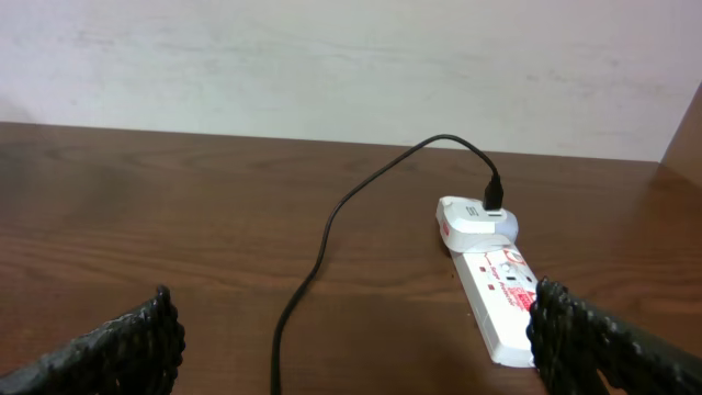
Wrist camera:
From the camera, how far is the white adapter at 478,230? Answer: around 32.9 centimeters
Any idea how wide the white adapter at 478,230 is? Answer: around 6.2 centimeters
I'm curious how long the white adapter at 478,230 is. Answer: around 15.2 centimeters
